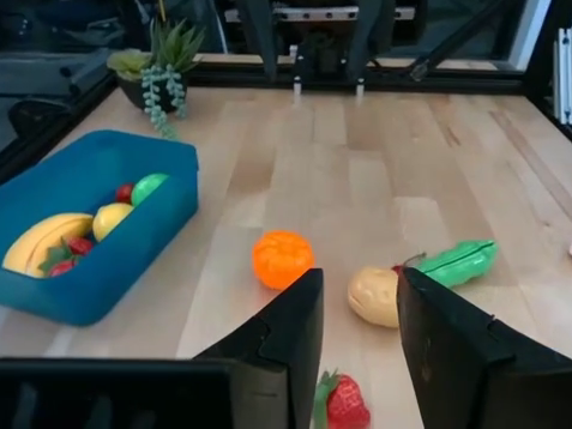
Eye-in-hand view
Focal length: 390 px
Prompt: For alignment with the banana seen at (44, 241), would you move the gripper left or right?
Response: left

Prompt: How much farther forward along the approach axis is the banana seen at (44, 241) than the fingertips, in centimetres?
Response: 19.8

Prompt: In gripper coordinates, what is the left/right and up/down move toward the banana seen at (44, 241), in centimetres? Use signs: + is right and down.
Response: (-24.5, 7.3)

